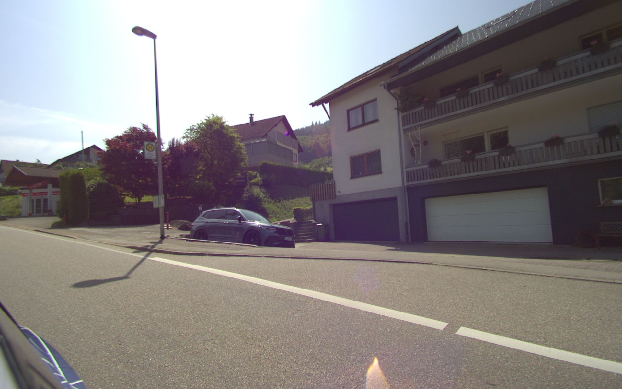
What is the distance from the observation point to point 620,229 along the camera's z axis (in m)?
10.0

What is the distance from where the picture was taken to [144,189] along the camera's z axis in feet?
83.3

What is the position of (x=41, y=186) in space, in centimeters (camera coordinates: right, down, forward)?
(-3124, -83, 3818)

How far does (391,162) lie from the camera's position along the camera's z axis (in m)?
16.6

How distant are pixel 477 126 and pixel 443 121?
1755mm

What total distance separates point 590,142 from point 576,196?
179 centimetres

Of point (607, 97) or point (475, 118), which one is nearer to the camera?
point (607, 97)

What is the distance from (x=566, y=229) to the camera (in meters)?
11.1

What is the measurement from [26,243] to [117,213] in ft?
39.2

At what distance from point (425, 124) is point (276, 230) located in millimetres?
8889

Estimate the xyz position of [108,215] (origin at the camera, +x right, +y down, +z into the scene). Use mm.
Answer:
(-14556, 1544, 23730)

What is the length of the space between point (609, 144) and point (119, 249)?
15967 mm

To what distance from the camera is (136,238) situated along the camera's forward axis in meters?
14.1

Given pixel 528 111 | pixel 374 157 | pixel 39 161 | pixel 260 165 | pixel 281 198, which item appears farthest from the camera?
pixel 39 161

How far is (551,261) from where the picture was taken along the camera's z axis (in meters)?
7.96

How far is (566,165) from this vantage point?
36.4ft

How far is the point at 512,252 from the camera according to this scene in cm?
1061

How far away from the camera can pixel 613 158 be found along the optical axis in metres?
10.2

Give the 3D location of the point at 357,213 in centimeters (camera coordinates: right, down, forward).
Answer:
(299, 111, 1874)

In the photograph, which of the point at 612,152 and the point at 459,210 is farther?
the point at 459,210

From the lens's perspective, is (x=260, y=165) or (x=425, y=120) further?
(x=260, y=165)

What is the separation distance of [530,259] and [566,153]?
4.56m

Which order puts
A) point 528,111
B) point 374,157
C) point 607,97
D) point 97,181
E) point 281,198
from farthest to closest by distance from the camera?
point 281,198
point 97,181
point 374,157
point 528,111
point 607,97
